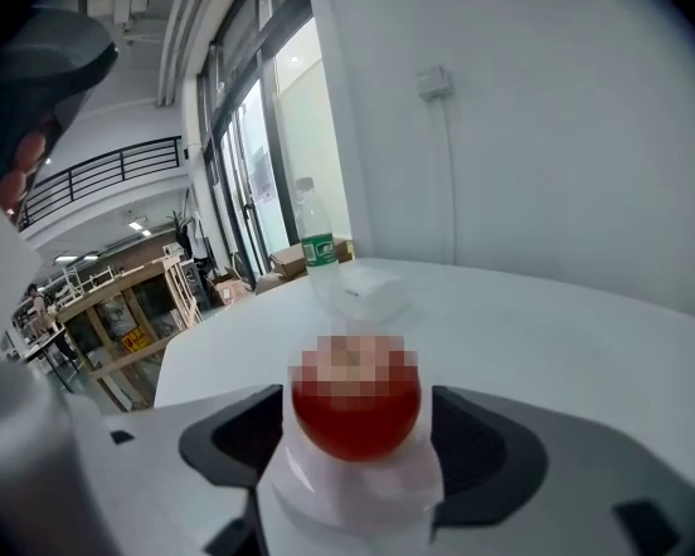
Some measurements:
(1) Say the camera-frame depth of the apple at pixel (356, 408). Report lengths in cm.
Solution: 6.0 cm
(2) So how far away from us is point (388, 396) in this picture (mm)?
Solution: 62 mm
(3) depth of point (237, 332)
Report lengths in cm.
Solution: 30.8 cm
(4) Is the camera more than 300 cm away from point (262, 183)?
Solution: no
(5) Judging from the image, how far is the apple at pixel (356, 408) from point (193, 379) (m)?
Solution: 0.285 m
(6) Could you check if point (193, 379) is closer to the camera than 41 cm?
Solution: yes
